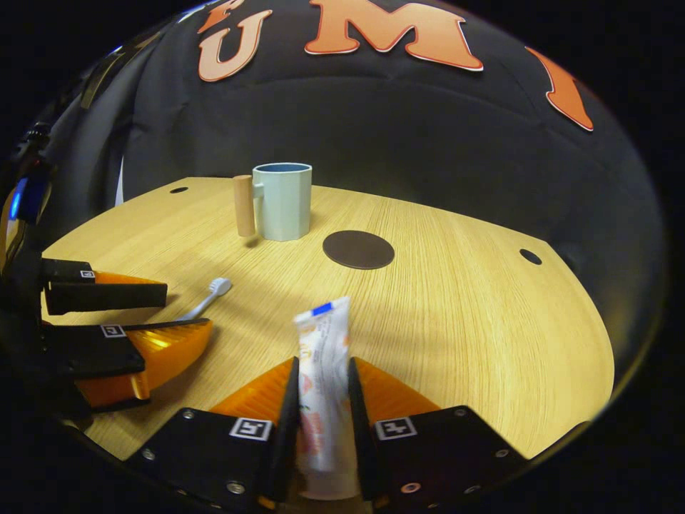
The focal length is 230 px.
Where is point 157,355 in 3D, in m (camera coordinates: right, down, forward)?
(-0.101, 0.061, 0.083)

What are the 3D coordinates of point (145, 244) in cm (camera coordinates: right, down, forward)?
(-28.6, -2.4, 24.0)

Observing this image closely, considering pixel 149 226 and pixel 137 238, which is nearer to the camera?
pixel 137 238

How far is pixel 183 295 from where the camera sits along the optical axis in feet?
0.58

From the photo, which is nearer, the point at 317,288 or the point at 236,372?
the point at 236,372

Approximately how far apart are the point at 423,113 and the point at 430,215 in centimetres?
23.2

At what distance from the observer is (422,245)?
12.10 inches

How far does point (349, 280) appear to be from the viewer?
225 millimetres

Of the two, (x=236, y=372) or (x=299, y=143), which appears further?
(x=299, y=143)

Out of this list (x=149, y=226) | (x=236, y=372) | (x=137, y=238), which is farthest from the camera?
(x=149, y=226)

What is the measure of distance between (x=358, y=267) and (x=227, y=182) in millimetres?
465

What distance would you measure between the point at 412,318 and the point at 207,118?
27.35 inches

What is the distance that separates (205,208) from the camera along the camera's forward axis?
35.5cm

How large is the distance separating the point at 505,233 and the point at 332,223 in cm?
37.0

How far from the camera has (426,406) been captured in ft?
0.25

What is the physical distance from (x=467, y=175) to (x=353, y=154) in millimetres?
242

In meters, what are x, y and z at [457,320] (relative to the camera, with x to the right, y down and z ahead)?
(0.109, 0.066, 0.188)

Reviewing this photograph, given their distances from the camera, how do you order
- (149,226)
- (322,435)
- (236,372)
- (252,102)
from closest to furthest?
1. (322,435)
2. (236,372)
3. (149,226)
4. (252,102)

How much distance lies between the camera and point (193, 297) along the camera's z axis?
0.18 m

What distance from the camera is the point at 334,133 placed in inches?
16.37

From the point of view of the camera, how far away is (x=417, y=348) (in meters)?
0.16

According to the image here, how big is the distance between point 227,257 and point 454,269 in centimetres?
27.2

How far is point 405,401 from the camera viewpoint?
0.08m
